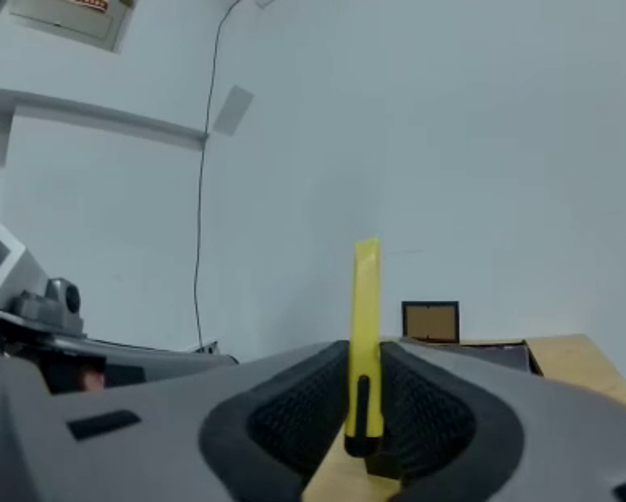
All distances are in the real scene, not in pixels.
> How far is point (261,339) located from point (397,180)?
Roughly 734 millimetres.
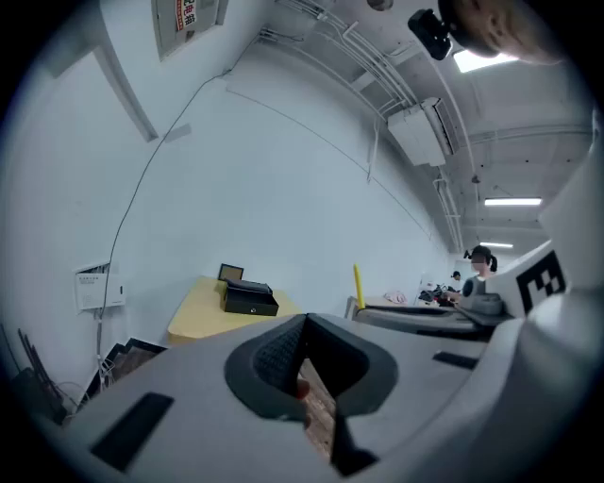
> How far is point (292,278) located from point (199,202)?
Roughly 850 millimetres.
